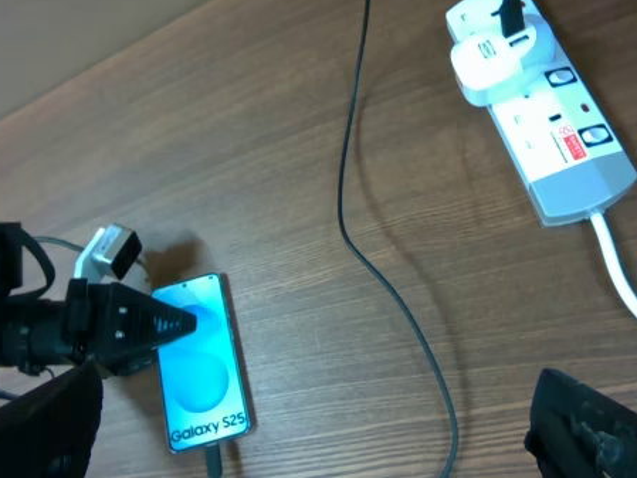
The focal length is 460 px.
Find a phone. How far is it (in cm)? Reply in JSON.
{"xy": [205, 400], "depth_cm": 39.2}
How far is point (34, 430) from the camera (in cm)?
7.3
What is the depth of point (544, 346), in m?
0.314
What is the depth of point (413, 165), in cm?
39.1
